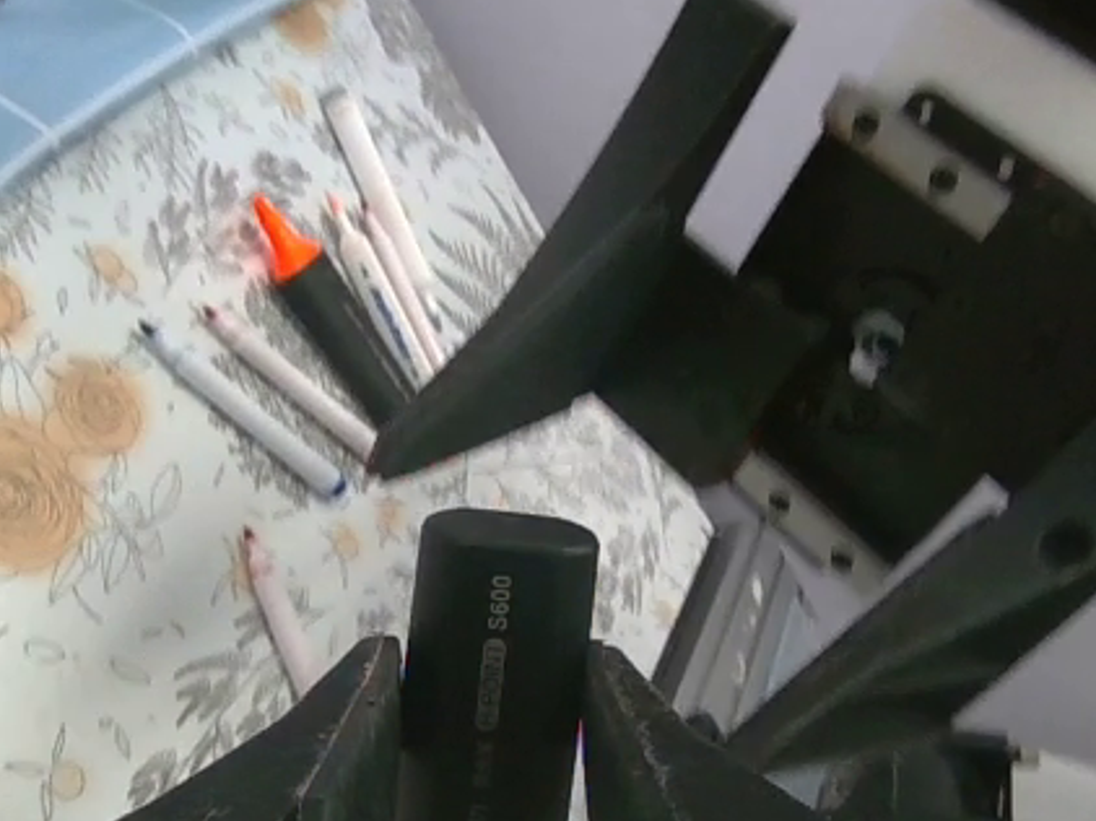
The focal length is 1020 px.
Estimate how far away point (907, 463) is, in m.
0.220
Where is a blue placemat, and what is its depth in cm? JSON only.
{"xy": [112, 1], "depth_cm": 34.2}
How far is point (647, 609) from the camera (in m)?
0.524
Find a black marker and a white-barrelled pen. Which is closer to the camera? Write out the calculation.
Black marker: at (505, 580), depth ≈ 13.1 cm
White-barrelled pen: at (188, 365), depth ≈ 32.1 cm
Compare the depths: 13.1 < 32.1
Closer to the camera: black marker
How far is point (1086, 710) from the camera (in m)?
0.652
